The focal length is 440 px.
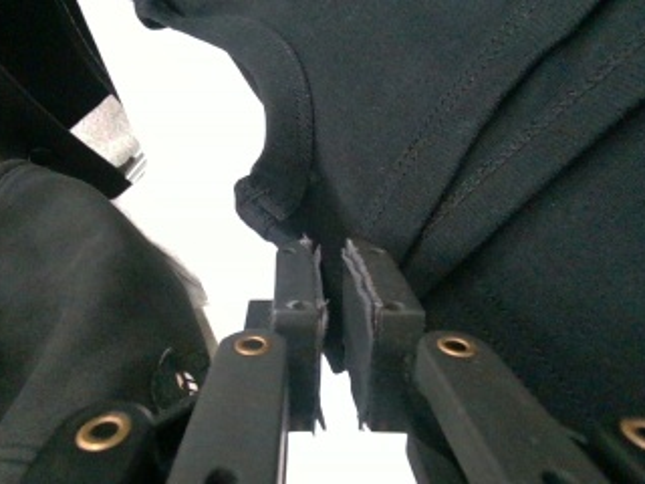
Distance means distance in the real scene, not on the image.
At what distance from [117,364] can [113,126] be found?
155.9 centimetres

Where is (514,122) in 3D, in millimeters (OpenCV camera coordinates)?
(49, -31, 118)

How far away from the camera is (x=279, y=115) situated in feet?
0.516

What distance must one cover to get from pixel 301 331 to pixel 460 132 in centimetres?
7.8

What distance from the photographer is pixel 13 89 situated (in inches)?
14.35

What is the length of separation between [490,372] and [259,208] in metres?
0.116

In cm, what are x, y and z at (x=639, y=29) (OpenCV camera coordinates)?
(7.2, -4.8, 10.6)

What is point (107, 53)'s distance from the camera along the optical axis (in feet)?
0.811

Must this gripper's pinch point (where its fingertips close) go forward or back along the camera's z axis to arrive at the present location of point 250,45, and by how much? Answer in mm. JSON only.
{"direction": "forward", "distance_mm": 55}

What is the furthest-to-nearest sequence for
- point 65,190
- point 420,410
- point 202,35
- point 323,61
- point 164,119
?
point 65,190
point 164,119
point 202,35
point 323,61
point 420,410

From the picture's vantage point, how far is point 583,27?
113 mm

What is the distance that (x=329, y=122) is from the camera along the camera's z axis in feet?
0.492

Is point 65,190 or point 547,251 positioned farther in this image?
point 65,190

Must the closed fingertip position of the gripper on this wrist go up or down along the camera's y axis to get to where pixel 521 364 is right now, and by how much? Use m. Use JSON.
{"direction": "down", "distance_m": 0.020}

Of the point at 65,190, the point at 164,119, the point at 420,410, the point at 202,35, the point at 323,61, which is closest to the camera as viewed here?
the point at 420,410

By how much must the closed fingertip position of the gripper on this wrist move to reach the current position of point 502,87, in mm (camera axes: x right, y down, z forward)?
(48, -47, 7)

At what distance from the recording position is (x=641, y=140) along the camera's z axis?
10.4 cm

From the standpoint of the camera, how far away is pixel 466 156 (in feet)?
0.405

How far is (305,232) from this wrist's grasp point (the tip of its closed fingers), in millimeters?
43

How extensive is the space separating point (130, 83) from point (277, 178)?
0.415 feet

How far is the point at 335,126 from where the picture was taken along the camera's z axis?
0.482 ft

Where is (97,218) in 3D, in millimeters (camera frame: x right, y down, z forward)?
(-141, -15, 262)

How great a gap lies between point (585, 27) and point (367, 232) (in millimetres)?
73

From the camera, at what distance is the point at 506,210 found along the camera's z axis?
11.4 centimetres

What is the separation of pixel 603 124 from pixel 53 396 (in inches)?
8.60

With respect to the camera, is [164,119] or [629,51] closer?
[629,51]

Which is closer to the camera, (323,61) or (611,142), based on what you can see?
(611,142)
